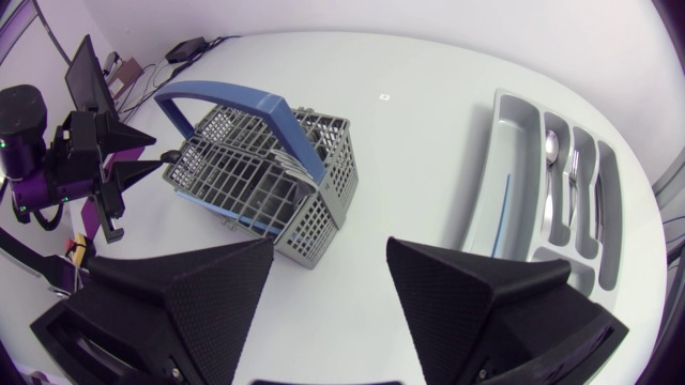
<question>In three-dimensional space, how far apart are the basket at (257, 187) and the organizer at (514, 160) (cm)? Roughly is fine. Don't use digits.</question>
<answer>Thirty-six centimetres.</answer>
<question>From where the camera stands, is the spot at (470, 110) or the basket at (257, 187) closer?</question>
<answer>The basket at (257, 187).</answer>
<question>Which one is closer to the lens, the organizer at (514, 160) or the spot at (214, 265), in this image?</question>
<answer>The spot at (214, 265).</answer>
